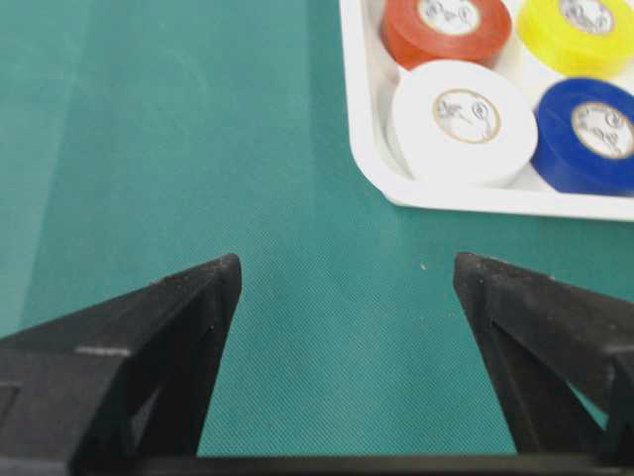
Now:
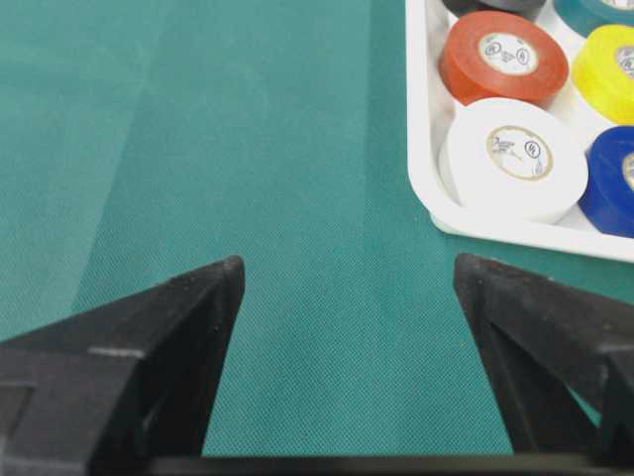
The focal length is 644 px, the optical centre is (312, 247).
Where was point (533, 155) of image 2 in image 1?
[481, 116]
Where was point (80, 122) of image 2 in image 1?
[12, 127]
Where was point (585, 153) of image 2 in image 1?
[533, 109]
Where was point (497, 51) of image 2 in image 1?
[438, 11]
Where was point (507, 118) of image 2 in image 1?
[452, 81]
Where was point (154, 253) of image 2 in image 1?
[100, 256]
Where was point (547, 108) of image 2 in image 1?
[492, 66]
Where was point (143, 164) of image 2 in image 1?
[81, 164]
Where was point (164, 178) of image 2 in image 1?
[105, 176]
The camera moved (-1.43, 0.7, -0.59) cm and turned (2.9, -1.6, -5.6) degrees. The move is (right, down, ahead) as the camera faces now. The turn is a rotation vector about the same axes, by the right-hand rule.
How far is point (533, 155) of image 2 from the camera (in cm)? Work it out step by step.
Same point in image 1: (481, 116)
Lens distortion: small
Without the rotation = (481, 116) rotated by (-2.9, 1.6, 5.6) degrees = (509, 167)
Parallax in x = 509 − 533 = -24 px
Pixels from centre = 509 − 312 = 197 px
Depth = (focal length × move right − pixels from centre × move ahead) ÷ parallax = (644 × (-1.43) − 197 × (-0.59)) ÷ (-24) = (-920.92 − (-116.23)) ÷ (-24) = -804.69 ÷ (-24) = 33.5 cm
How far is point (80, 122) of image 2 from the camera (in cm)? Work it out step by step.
Same point in image 1: (12, 127)
Lens distortion: small
Without the rotation = (12, 127) rotated by (-2.9, 1.6, 5.6) degrees = (47, 135)
Parallax in x = 47 − 80 = -33 px
Pixels from centre = 47 − 312 = -265 px
Depth = (focal length × move right − pixels from centre × move ahead) ÷ parallax = (644 × (-1.43) − (-265) × (-0.59)) ÷ (-33) = (-920.92 − 156.35) ÷ (-33) = -1077.27 ÷ (-33) = 32.6 cm
